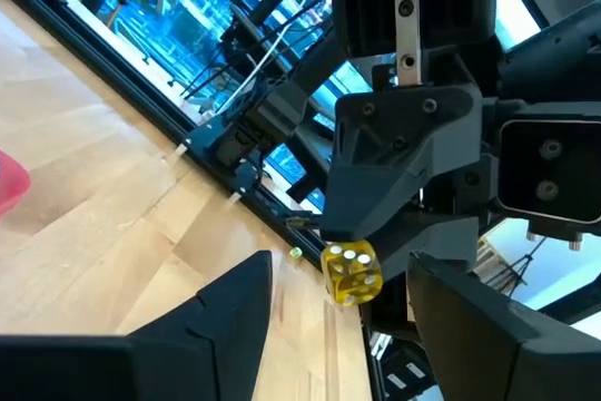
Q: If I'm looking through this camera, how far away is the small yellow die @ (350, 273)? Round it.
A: 4 in from the camera.
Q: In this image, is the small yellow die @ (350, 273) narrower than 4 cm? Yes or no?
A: yes
